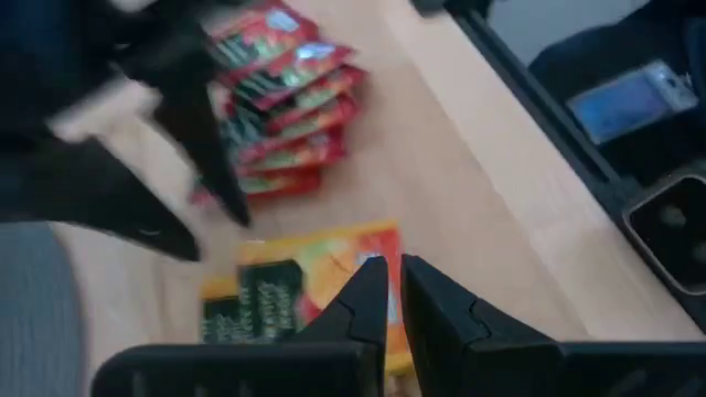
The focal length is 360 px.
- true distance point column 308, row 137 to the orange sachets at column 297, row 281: 8 cm
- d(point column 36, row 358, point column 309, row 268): 15 cm
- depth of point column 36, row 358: 18 cm
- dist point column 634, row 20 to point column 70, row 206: 68 cm
